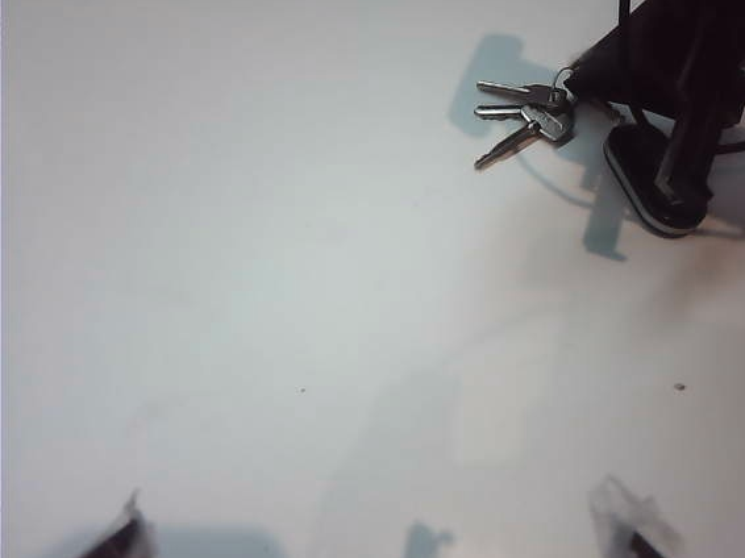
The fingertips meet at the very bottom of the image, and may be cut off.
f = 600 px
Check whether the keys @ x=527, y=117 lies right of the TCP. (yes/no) yes
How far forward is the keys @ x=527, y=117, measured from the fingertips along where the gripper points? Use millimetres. 266
